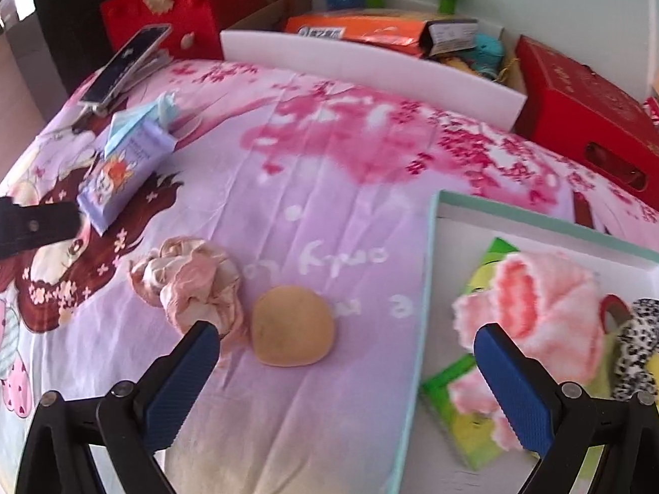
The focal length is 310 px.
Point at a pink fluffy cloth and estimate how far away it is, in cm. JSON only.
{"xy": [535, 306], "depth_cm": 14.5}
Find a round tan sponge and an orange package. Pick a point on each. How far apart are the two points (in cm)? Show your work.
Round tan sponge: pixel (293, 326), depth: about 16.9 cm
Orange package: pixel (364, 30), depth: about 32.2 cm
Difference in the image plane: about 30.9 cm
Depth difference = 32.2 - 16.9 = 15.3 cm
Straight-line distance = sqrt(difference in the image plane^2 + depth difference^2) = sqrt(30.9^2 + 15.3^2) = 34.5 cm
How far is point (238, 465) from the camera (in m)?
0.134
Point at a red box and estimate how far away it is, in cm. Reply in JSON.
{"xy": [590, 120], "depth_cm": 31.2}
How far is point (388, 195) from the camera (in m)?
0.245
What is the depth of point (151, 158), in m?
0.219
